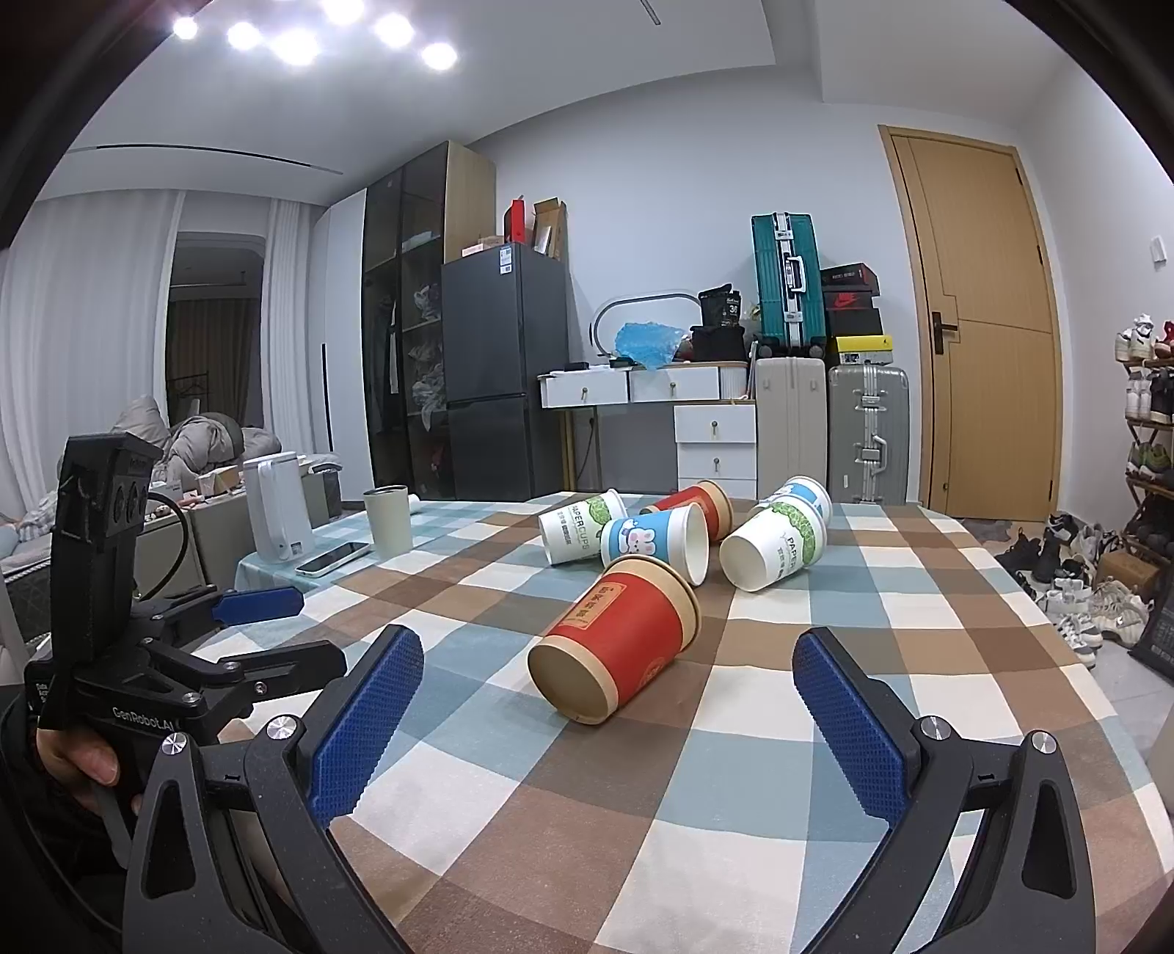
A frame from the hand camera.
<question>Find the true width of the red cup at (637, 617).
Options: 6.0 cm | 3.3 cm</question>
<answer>6.0 cm</answer>
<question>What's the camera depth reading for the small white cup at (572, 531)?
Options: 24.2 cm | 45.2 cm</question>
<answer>45.2 cm</answer>
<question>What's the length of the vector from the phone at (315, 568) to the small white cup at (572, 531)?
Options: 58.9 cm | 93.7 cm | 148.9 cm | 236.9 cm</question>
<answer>58.9 cm</answer>
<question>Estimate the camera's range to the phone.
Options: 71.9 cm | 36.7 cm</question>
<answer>71.9 cm</answer>
